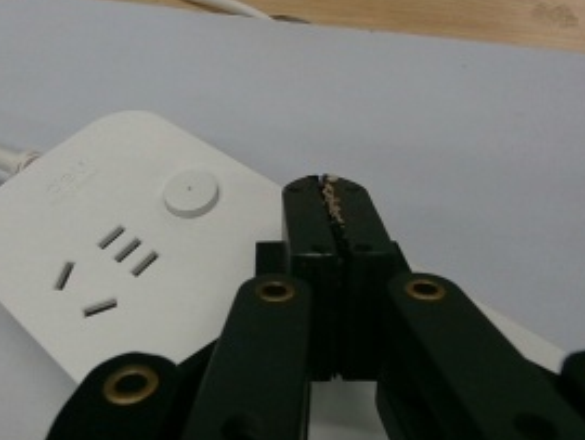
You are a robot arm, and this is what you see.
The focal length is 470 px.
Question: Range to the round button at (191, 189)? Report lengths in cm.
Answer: 12.3 centimeters

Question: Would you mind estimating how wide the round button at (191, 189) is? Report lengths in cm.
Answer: 1.4 centimeters

